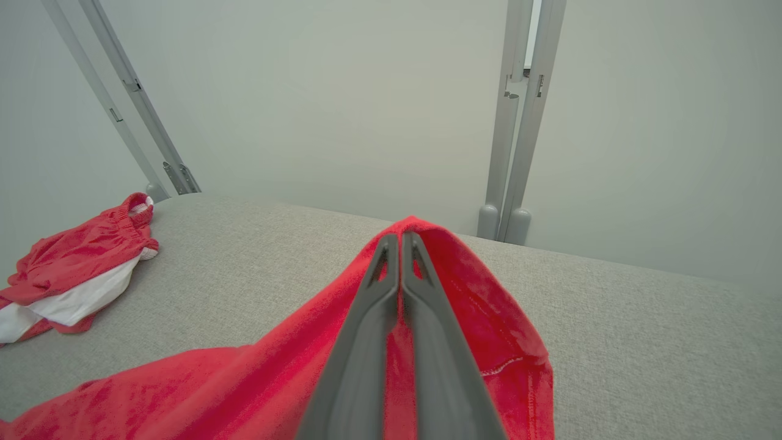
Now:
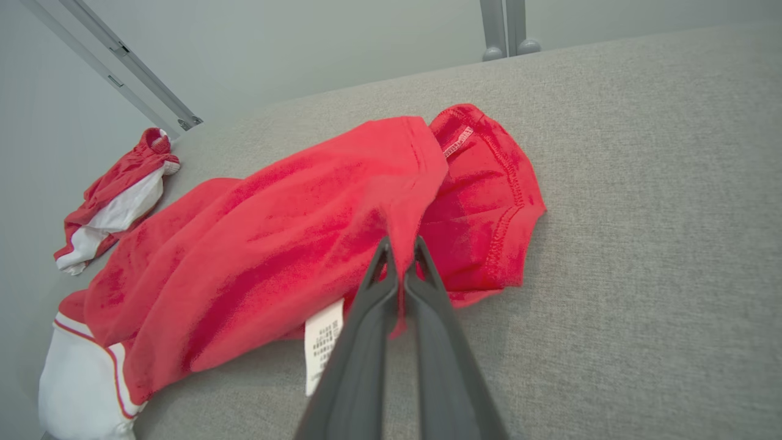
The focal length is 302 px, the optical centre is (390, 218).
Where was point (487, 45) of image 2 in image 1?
[486, 201]
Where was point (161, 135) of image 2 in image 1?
[147, 204]
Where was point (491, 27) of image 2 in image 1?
[493, 190]
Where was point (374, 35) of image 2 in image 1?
[389, 162]
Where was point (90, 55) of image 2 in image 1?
[99, 85]
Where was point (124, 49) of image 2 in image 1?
[138, 85]
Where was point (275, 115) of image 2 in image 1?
[280, 230]
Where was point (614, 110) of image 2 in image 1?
[622, 372]
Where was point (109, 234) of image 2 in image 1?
[44, 319]
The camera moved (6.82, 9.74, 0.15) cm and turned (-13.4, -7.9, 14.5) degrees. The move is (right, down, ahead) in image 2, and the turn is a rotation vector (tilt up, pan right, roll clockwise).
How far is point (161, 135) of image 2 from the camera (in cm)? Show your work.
Match in image 1: (147, 204)
Lens distortion: small
Corrected for the turn = (147, 204) rotated by (13.4, 7.9, -14.5) degrees = (201, 189)
Shift in y = 189 - 135 = 54 px
Pixels from centre = 189 - 218 = -29 px
Depth = (focal length × move down - pixels from centre × move ahead) / shift = (302 × 9.74 - (-29) × 0.15) / 54 = (2941.48 - (-4.35)) / 54 = 2945.83 / 54 = 54.6 cm
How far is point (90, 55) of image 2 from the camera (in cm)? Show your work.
Match in image 1: (99, 85)
Lens distortion: too large to triangulate
Estimated depth ≈ 72.1 cm
